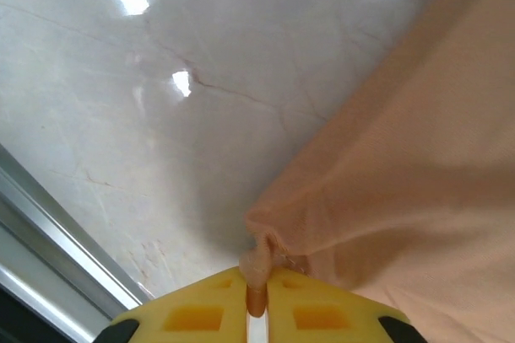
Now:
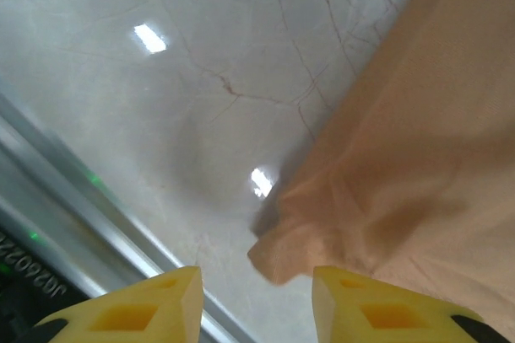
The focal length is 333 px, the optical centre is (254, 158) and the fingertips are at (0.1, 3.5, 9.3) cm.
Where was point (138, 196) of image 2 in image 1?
[73, 192]
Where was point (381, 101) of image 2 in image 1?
[384, 116]
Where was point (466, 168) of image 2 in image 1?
[470, 203]
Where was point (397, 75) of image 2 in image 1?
[408, 87]
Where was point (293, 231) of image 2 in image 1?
[255, 251]
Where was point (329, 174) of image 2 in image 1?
[310, 193]
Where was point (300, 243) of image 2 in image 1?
[261, 264]
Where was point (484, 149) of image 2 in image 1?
[493, 186]
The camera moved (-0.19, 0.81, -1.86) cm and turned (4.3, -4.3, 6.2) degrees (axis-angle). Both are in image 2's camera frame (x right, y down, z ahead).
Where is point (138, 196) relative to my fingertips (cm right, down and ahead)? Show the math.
Same point in image 1: (73, 192)
Lens distortion: small
Corrected for the turn = (73, 192) rotated by (-4.3, 4.3, -6.2) degrees = (108, 233)
Parallax in y = 233 - 196 = 37 px
Pixels from centre = 233 - 158 = 75 px
Depth = (focal length * move down - pixels from centre * move ahead) / parallax = (333 * 0.81 - 75 * (-1.86)) / 37 = (269.73 - (-139.5)) / 37 = 409.23 / 37 = 11.1 cm
Right of the camera = (x - centre x) * depth / focal length = (138 - 254) * 11.1 / 333 = -3.9 cm
Down from the camera = (y - centre y) * depth / focal length = (196 - 158) * 11.1 / 333 = 1.3 cm
Offset = (right, down, depth) - fingertips = (-3.9, 1.3, 11.1) - (0.1, 3.5, 9.3) = (-4.0, -2.2, 1.8) cm
Would closing now pinch that exact spot? no
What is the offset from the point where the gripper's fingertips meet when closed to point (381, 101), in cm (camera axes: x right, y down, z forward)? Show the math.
Same point in image 1: (384, 116)
Lens distortion: small
Corrected for the turn = (384, 116) rotated by (-4.3, 4.3, -6.2) degrees = (408, 125)
Parallax in x = 408 - 381 = 27 px
Pixels from centre = 408 - 254 = 154 px
Depth = (focal length * move right - pixels from centre * move ahead) / parallax = (333 * (-0.19) - 154 * (-1.86)) / 27 = (-63.27 - (-286.44)) / 27 = 223.17 / 27 = 8.3 cm
Right of the camera = (x - centre x) * depth / focal length = (381 - 254) * 8.3 / 333 = 3.2 cm
Down from the camera = (y - centre y) * depth / focal length = (101 - 158) * 8.3 / 333 = -1.4 cm
Offset = (right, down, depth) - fingertips = (3.2, -1.4, 8.3) - (0.1, 3.5, 9.3) = (3.1, -4.9, -1.0) cm
Would closing now pinch that exact spot? no
